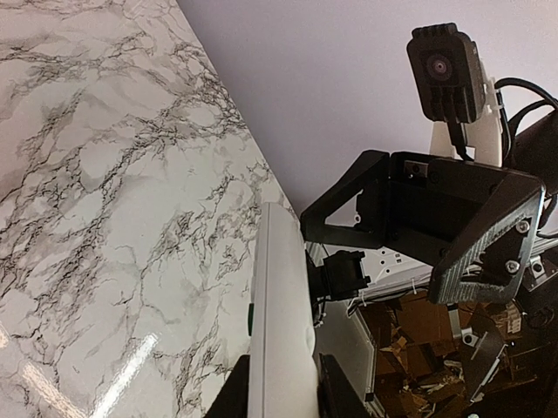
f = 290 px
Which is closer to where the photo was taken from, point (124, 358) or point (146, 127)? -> That would be point (124, 358).
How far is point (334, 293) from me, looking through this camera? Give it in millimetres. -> 512 mm.
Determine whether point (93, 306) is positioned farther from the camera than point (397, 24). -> no
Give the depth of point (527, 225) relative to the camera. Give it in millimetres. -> It's roughly 106 mm from the lens.
